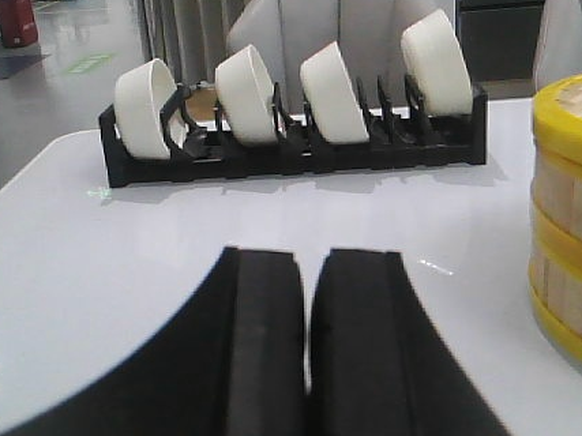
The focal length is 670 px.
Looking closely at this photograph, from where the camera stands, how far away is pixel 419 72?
27.24 inches

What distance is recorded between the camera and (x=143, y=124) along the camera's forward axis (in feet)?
2.283

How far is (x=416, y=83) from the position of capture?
0.716m

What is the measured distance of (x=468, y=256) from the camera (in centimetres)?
53.4

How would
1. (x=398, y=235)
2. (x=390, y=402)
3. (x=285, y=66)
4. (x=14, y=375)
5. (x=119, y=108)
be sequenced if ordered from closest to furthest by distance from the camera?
(x=390, y=402)
(x=14, y=375)
(x=398, y=235)
(x=119, y=108)
(x=285, y=66)

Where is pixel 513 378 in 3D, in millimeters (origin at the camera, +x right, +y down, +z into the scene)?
(130, 93, 403)

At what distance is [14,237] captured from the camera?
24.86 inches

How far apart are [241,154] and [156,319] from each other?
271mm

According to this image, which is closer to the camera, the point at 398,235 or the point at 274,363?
the point at 274,363

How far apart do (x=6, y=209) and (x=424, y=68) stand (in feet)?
1.489

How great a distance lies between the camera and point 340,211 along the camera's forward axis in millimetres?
625

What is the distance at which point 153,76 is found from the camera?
2.354 ft

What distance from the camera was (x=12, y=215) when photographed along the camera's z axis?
67.7 centimetres

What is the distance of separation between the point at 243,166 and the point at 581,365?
403 millimetres

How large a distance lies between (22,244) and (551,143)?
462mm

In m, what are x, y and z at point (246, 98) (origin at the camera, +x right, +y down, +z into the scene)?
(-0.048, -0.125, 0.697)

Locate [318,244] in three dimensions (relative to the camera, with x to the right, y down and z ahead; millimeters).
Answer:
(23, 22, 571)

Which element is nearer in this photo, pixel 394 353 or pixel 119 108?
pixel 394 353

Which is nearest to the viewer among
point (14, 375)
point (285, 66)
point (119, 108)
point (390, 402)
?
point (390, 402)

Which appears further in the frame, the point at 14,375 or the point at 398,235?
the point at 398,235

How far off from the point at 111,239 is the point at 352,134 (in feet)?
0.869

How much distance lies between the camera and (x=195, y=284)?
20.86 inches

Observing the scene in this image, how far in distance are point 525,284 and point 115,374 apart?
1.485 ft
